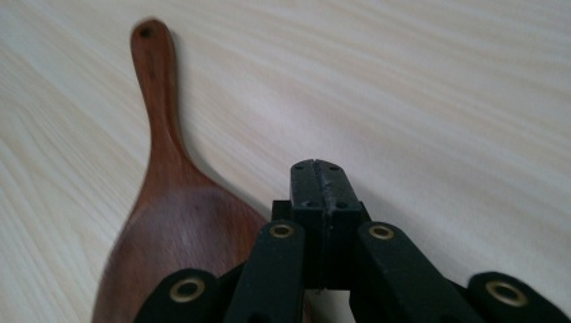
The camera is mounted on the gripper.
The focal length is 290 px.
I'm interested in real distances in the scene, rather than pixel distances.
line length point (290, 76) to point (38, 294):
154mm
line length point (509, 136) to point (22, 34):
313mm
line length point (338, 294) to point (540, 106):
125mm
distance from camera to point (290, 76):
160mm
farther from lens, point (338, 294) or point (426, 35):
point (426, 35)
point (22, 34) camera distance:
213mm
